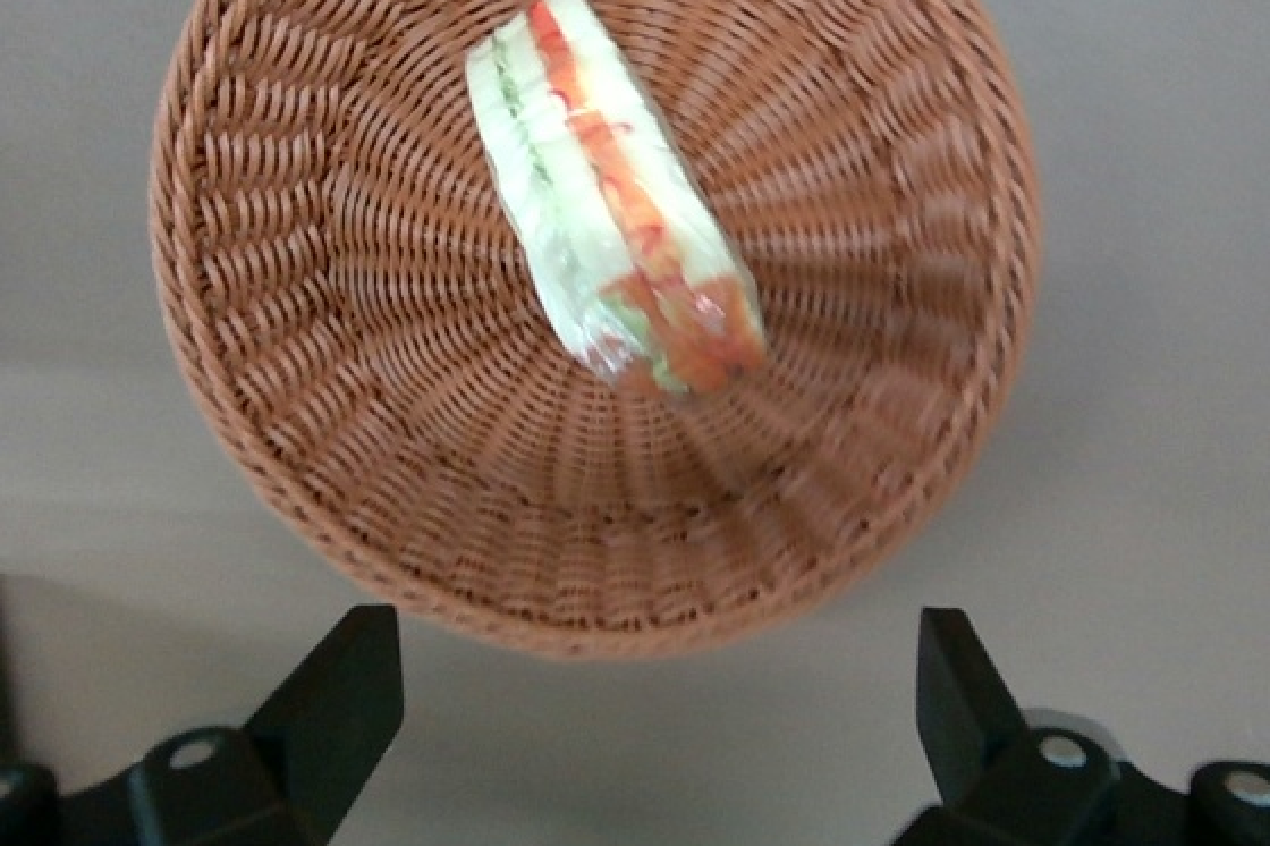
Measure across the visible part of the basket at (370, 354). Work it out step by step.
Actual size ≈ 28.9 cm
Edge pixels: (153, 220), (1037, 220)
Size in pixels = 1037 - 153 = 884 px
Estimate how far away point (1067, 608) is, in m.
0.37
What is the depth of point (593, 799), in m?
0.40
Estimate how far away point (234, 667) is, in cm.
39.3
